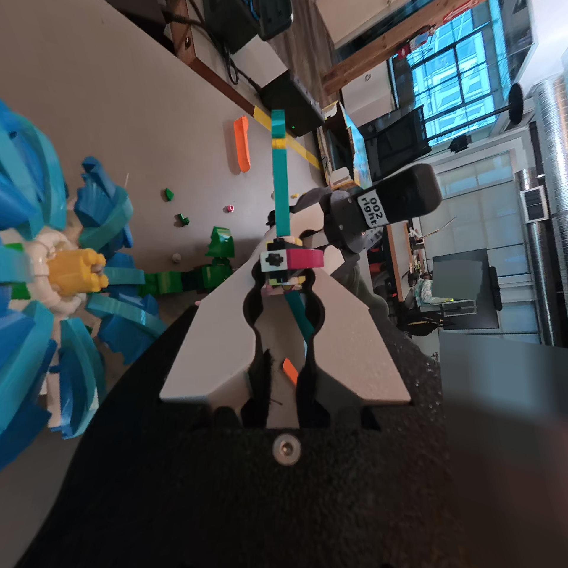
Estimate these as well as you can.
I need to know: is point (334, 99) over 2 m from the camera? Yes or no?
Yes
Is point (406, 243) nearer to the camera than point (314, 373), or the other way round?
point (314, 373)
distance camera point (411, 67)
(in metres)
4.50
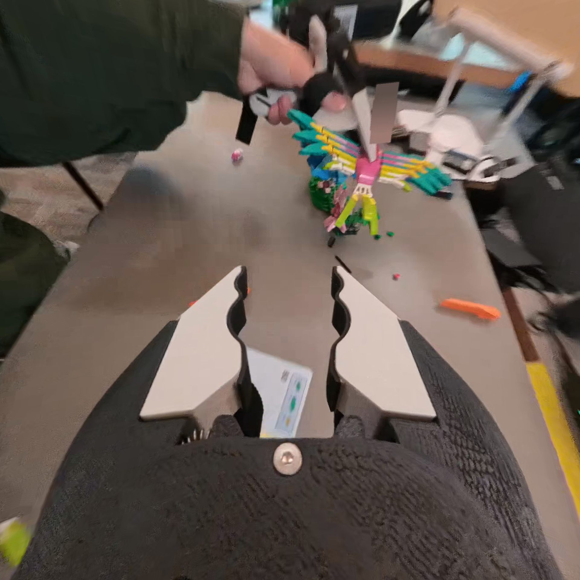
I need to know: is point (496, 414) over 0.7 m from the camera? Yes or no?
No
Is point (533, 69) nearer to the camera than point (34, 395), or the other way round?
point (34, 395)
distance camera point (36, 373)
(in metres)
0.25
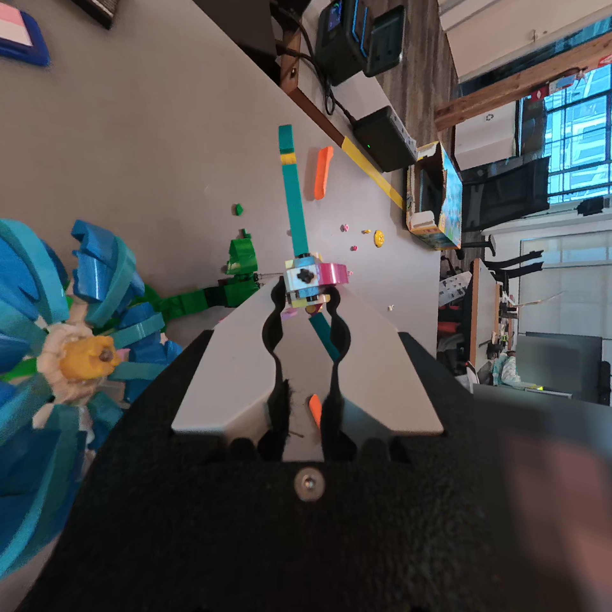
I need to know: is point (346, 256) over 0.3 m from the camera? Yes or no?
Yes
Is point (125, 17) nearer to the camera than point (573, 8), or the other way round?
point (125, 17)
distance camera point (17, 586)
(in metres)
0.14
